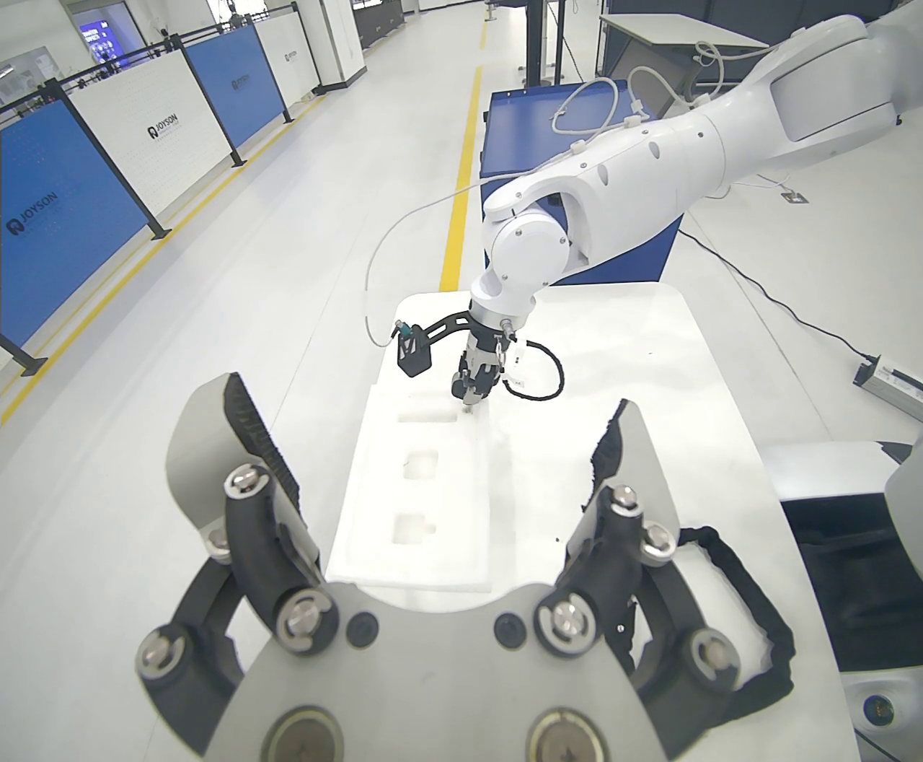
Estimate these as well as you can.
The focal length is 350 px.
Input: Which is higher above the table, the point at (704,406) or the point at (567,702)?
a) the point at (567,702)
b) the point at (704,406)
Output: a
